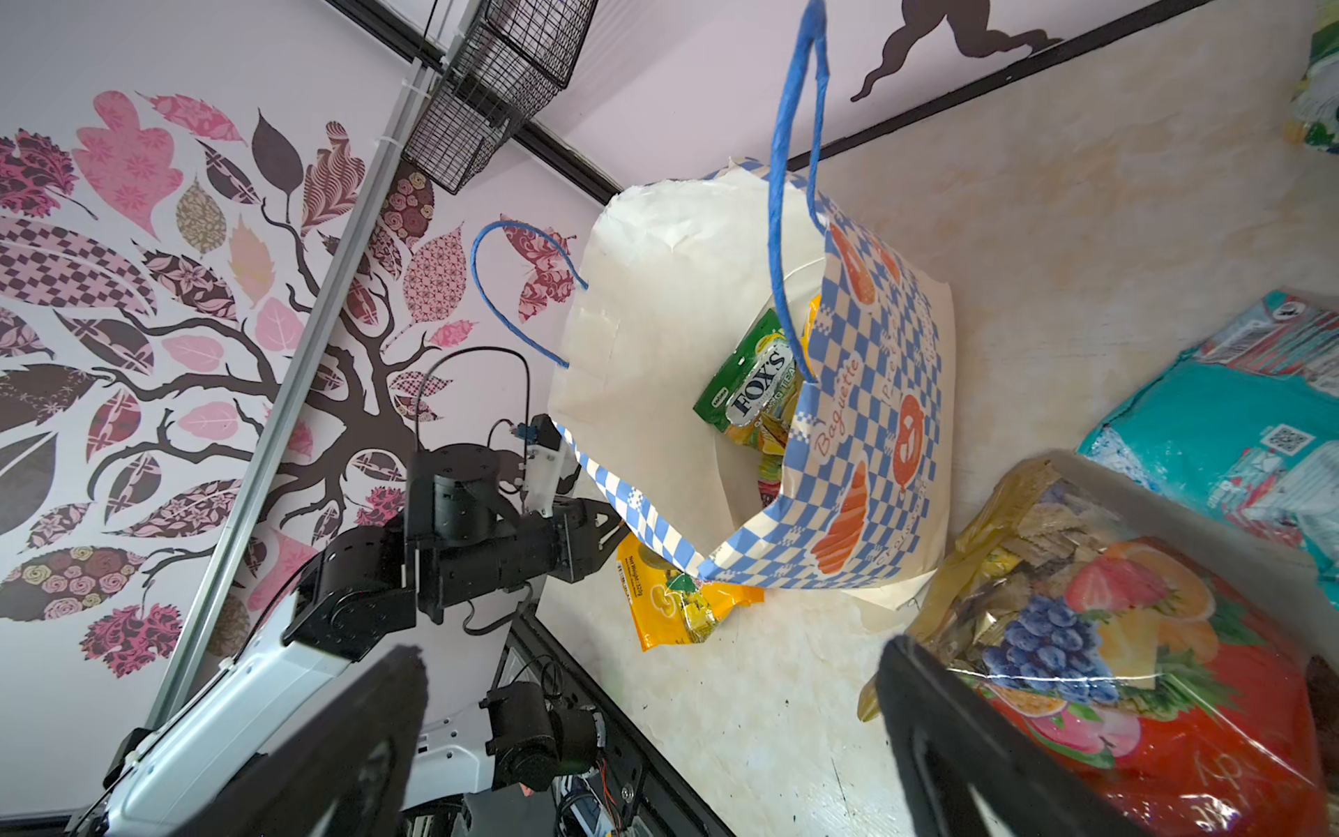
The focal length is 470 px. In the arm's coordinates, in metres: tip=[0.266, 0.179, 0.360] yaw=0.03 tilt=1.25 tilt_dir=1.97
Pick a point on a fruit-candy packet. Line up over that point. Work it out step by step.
Fruit-candy packet: at (681, 605)
Spot straight below the gripper: (1056, 730)
Gap right in the picture ≈ -0.293 m
Gap up in the picture ≈ 0.113 m
Picture right, in the arm's axes = (cos(yaw), sin(yaw)) = (cos(0.03), sin(0.03)) = (1.000, 0.030)
Picture up, in the arm's axes = (-sin(yaw), cos(yaw)) = (-0.030, 1.000)
Move = gap right × picture right + gap up × picture up = -0.293 × (1.000, 0.030) + 0.113 × (-0.030, 1.000) = (-0.296, 0.104) m
New position = tip + move = (0.266, 0.179) + (-0.296, 0.104) = (-0.030, 0.283) m
Distance to move = √((-0.296)² + 0.104²) = 0.314 m
Lined up before moving (within 0.02 m)? 0.314 ≥ 0.02, so no
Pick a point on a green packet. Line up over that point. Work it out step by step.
Green packet: at (746, 402)
Spot straight below the gripper: (1056, 730)
Gap right in the picture ≈ -0.166 m
Gap up in the picture ≈ 0.287 m
Picture right, in the arm's axes = (cos(yaw), sin(yaw)) = (cos(0.03), sin(0.03)) = (1.000, 0.030)
Picture up, in the arm's axes = (-sin(yaw), cos(yaw)) = (-0.030, 1.000)
Move = gap right × picture right + gap up × picture up = -0.166 × (1.000, 0.030) + 0.287 × (-0.030, 1.000) = (-0.175, 0.282) m
New position = tip + move = (0.266, 0.179) + (-0.175, 0.282) = (0.091, 0.461) m
Distance to move = √((-0.175)² + 0.282²) = 0.332 m
Lined up before moving (within 0.02 m)? 0.332 ≥ 0.02, so no
